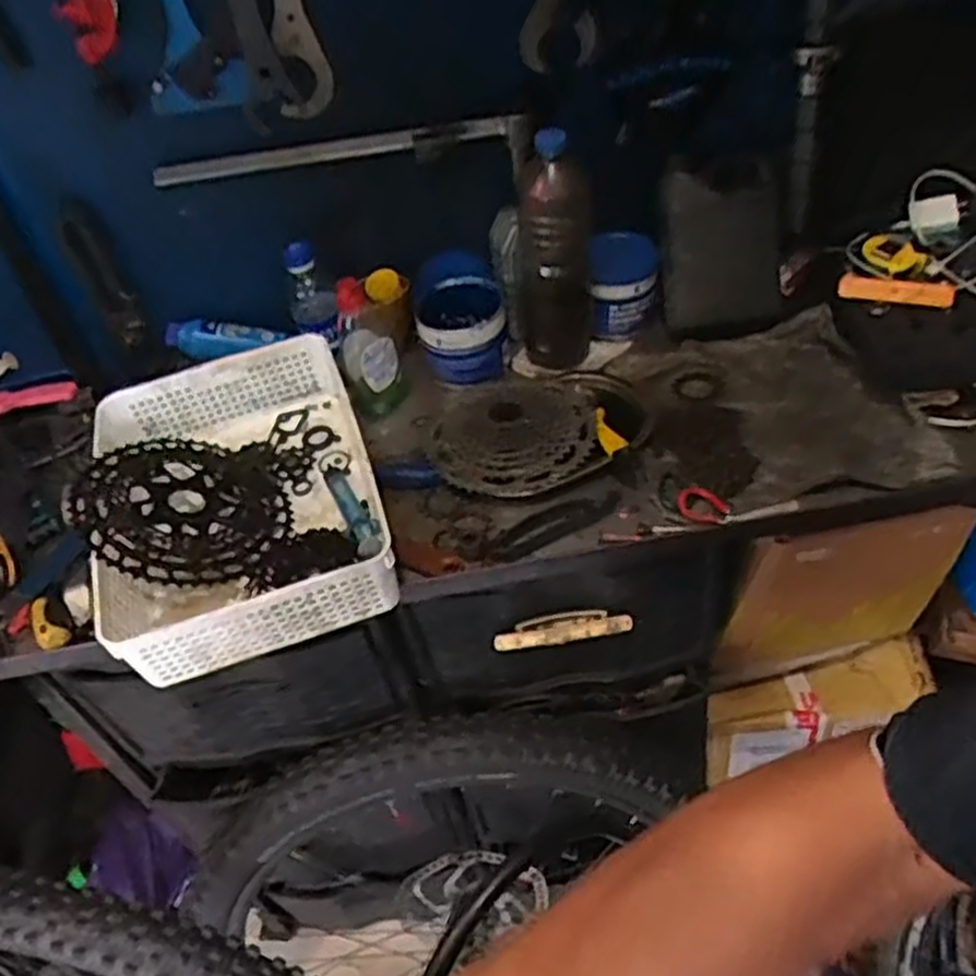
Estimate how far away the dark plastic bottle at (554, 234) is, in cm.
91.4
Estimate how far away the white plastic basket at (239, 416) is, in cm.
81.3
